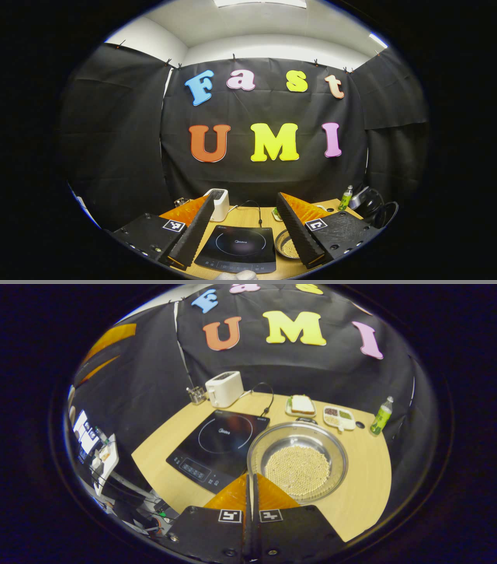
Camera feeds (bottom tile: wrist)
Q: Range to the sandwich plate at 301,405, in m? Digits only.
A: 0.535
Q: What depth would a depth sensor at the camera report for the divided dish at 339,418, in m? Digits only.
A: 0.459
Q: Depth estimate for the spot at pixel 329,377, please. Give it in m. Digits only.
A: 0.581
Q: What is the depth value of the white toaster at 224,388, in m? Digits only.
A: 0.588
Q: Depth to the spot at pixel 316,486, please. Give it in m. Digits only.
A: 0.255
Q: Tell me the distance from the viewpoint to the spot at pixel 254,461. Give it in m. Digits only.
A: 0.319
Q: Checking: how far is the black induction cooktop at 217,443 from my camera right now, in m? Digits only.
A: 0.380
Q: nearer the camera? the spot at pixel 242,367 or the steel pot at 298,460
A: steel pot at 298,460
